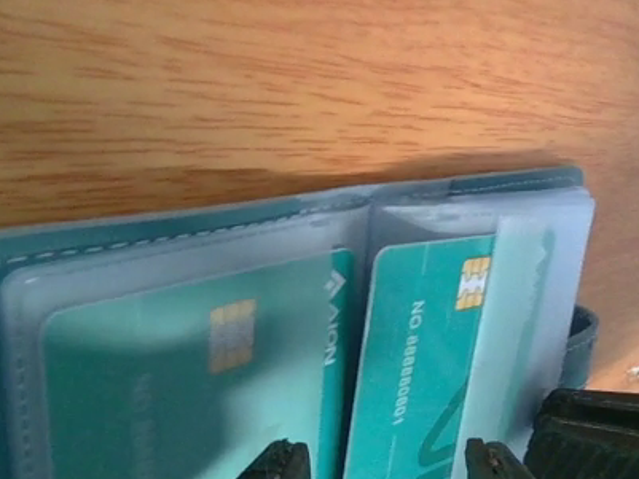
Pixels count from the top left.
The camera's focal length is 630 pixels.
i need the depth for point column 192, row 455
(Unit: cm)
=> approx. 9.7 cm
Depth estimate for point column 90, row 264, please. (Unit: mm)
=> approx. 80 mm
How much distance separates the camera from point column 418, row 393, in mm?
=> approx. 123 mm
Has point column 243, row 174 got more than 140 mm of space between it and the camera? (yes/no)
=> no
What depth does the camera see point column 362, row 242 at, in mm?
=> approx. 112 mm
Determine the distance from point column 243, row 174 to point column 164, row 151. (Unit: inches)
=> approx. 0.5 in
